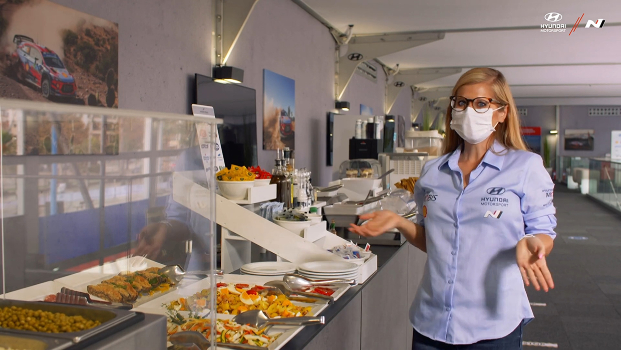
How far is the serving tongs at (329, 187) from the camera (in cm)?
407.4
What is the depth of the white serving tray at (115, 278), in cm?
100.2
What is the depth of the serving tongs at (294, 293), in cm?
201.0
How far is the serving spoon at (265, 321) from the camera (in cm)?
161.5
